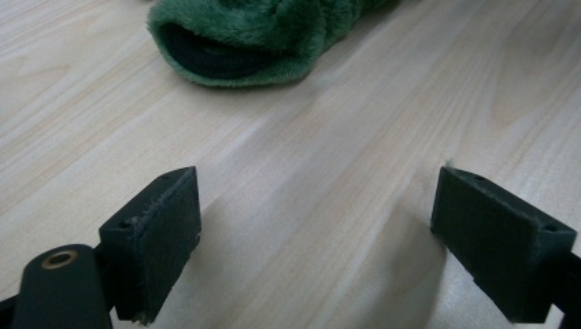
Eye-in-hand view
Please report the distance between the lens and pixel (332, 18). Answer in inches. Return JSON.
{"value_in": 5.1}
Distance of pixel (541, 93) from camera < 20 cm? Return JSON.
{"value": true}
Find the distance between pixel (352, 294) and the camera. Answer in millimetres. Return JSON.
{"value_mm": 95}
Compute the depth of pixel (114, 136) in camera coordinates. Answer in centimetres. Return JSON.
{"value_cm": 12.2}
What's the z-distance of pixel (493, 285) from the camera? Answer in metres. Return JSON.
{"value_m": 0.071}
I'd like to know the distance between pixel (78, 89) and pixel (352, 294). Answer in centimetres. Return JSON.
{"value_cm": 14.3}
